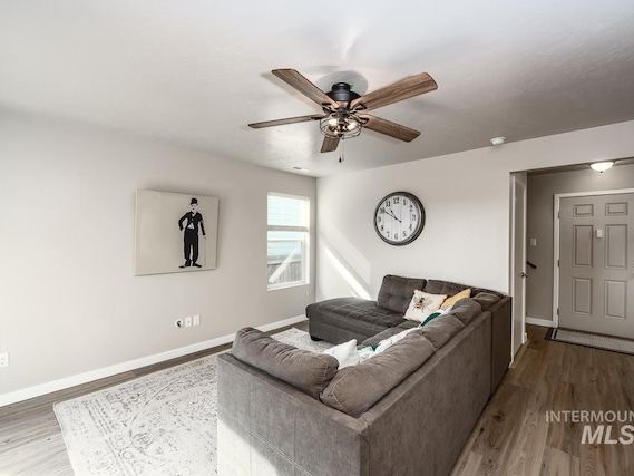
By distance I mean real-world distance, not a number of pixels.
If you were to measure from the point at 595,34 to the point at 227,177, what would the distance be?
12.0 feet

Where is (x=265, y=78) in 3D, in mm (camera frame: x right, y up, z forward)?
(-336, 1050, 1994)

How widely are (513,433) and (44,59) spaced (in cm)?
396

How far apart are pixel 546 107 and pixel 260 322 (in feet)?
13.5

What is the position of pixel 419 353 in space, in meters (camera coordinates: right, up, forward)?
(0.55, -0.62, 1.60)

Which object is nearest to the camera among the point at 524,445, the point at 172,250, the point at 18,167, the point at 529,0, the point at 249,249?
the point at 529,0

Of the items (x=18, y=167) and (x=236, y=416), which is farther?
(x=18, y=167)

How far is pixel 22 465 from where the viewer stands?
1925mm

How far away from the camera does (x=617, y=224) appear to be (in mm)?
4034

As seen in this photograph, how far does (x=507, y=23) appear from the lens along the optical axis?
1.46 m

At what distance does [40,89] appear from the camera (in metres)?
2.21

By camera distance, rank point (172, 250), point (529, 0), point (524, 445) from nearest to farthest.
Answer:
1. point (529, 0)
2. point (524, 445)
3. point (172, 250)

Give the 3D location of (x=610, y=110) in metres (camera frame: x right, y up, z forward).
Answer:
(2.40, 1.04, 2.43)

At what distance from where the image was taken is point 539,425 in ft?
7.44

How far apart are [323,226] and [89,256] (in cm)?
326

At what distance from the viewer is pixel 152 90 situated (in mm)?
2186

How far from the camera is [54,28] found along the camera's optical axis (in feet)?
5.08

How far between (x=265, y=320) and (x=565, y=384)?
11.8ft

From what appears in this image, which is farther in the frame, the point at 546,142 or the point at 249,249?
the point at 249,249

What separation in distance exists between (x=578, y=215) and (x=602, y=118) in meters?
2.30

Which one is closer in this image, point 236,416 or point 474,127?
point 236,416

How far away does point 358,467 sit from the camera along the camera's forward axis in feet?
3.43

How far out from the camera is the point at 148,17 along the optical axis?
1.45 meters
